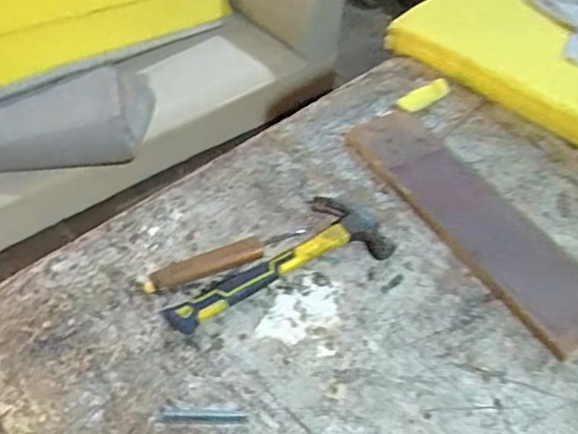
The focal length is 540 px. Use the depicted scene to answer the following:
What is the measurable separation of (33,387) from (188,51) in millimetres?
1560

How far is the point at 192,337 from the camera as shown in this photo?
0.60 m

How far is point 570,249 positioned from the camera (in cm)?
70.1

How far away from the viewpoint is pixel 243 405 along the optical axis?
554 millimetres

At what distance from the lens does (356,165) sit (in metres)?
0.79

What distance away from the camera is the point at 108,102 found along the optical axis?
1535 millimetres

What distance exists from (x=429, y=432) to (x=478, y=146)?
0.45 meters

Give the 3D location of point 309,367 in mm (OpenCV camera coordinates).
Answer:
(22, 161, 585)

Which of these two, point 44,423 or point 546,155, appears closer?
point 44,423

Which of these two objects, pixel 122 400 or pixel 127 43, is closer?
pixel 122 400

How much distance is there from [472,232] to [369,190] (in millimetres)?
147

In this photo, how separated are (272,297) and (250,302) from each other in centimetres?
2.6

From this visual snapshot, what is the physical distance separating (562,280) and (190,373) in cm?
45.5

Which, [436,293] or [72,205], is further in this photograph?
[72,205]

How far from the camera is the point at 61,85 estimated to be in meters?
1.52

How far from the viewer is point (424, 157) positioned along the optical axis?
2.583ft

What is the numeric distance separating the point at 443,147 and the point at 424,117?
66mm

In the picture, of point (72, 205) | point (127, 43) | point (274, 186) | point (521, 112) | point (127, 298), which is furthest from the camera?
point (127, 43)

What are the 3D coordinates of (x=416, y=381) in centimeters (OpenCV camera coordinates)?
(13.6, 17.5, 57.9)

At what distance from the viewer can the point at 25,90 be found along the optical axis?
1532mm

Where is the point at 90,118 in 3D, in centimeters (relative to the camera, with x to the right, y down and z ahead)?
(-56.3, -27.9, 154.2)

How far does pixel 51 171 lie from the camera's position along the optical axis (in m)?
1.53

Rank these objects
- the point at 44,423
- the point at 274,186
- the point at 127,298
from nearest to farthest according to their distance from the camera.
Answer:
1. the point at 44,423
2. the point at 127,298
3. the point at 274,186
